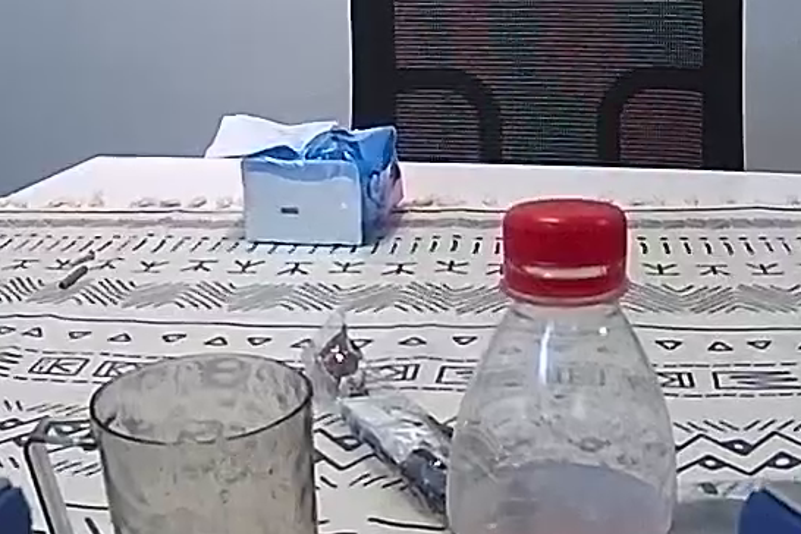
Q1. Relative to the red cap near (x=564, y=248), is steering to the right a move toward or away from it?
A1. toward

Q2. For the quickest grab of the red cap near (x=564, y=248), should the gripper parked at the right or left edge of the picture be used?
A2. right

